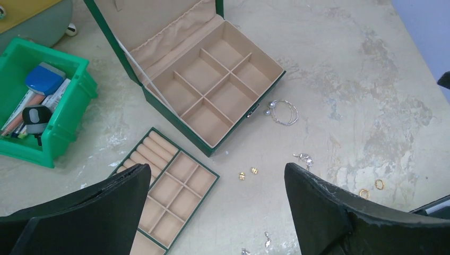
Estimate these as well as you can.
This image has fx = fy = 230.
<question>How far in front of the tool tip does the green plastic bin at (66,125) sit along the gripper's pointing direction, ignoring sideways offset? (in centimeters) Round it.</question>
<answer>17 cm or so.</answer>
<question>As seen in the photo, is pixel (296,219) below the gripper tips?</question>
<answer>Yes.</answer>
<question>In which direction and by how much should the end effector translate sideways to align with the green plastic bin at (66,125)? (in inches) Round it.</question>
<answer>Something like 10 in to the left.</answer>
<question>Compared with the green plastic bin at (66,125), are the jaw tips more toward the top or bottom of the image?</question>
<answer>The jaw tips are closer to the bottom edge than the green plastic bin at (66,125).</answer>
